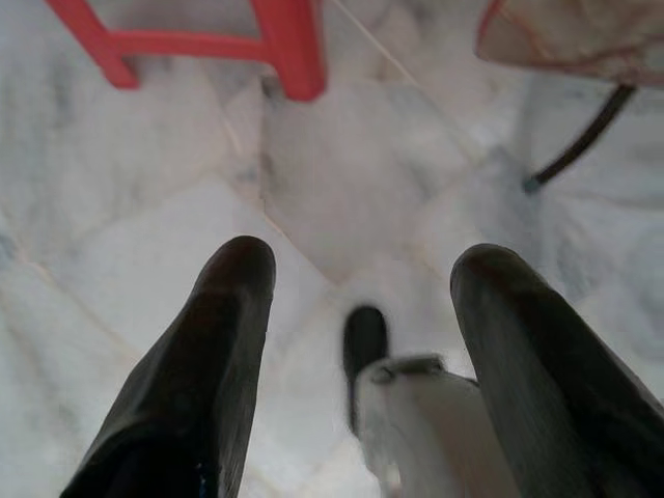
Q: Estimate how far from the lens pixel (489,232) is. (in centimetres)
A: Around 64.8 centimetres
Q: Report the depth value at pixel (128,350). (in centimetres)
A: Around 63.7 centimetres
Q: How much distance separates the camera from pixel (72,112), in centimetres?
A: Around 64.8 centimetres
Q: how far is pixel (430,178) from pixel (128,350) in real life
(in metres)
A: Around 0.530 metres
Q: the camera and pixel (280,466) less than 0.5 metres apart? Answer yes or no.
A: No
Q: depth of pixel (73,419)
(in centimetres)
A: Around 63.3 centimetres
